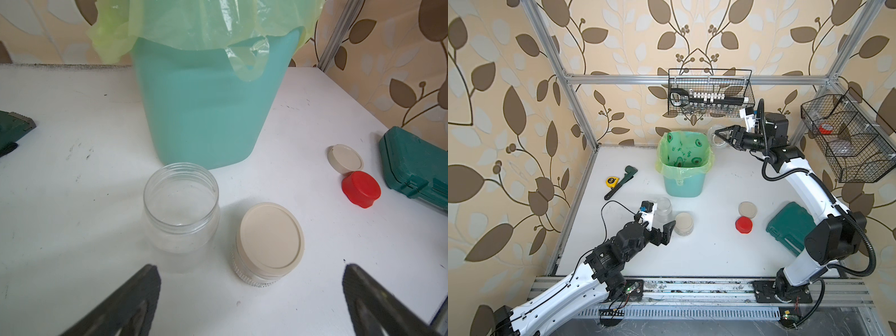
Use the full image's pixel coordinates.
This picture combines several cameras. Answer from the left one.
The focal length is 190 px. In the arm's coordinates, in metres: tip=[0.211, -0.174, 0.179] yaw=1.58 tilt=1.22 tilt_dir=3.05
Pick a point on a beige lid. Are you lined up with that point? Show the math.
Beige lid: at (270, 237)
Going straight down, the gripper lands at: (212, 315)
Gap right in the image ≈ 0.050 m
Gap up in the image ≈ 0.064 m
Image right, in the arm's axes = (cos(yaw), sin(yaw)) = (cos(1.58), sin(1.58)) = (-0.009, 1.000)
Image up, in the arm's axes = (-sin(yaw), cos(yaw)) = (-1.000, -0.009)
Move = gap right × image right + gap up × image up = 0.050 × (-0.009, 1.000) + 0.064 × (-1.000, -0.009) = (-0.064, 0.049) m
Goal = tip + move = (0.211, -0.174) + (-0.064, 0.049) = (0.147, -0.125) m
Distance to move = √((-0.064)² + 0.049²) = 0.081 m
Lined up (within 0.02 m)? 0.081 ≥ 0.02, so no
